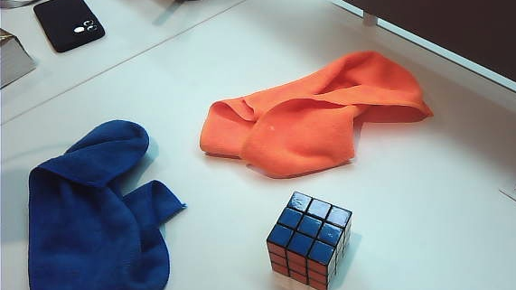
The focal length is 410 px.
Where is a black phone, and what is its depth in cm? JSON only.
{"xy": [69, 22], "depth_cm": 67.2}
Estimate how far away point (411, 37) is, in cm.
61.9
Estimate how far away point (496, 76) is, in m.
0.55
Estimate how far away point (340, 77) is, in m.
0.54
